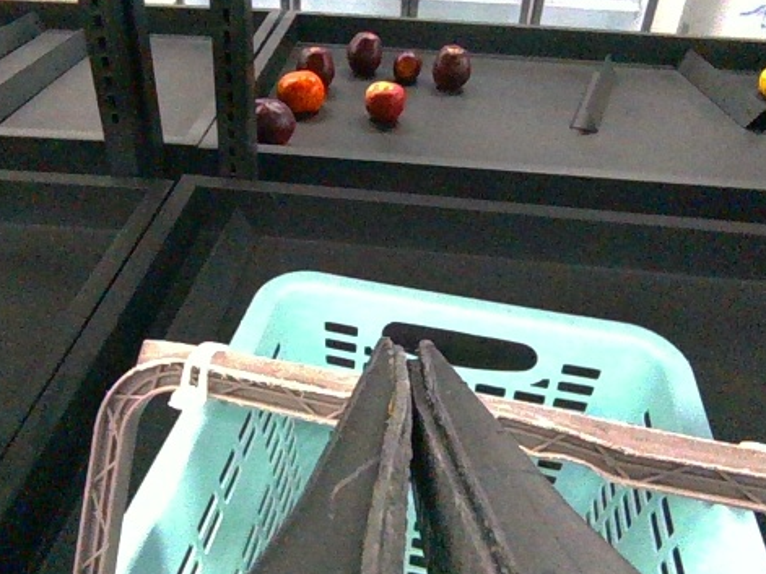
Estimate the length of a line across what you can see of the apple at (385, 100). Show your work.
True size ≈ 7.5 cm
Opposite edges: (385, 82), (385, 122)
Size in the image = 122 − 82 = 40 px
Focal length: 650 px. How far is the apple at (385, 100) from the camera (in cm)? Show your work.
Depth = focal length × true size ÷ size in the image = 650 × 7.5 ÷ 40 = 121.9 cm
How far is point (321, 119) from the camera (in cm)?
122.2
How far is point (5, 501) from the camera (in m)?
0.461
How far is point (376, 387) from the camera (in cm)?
8.7
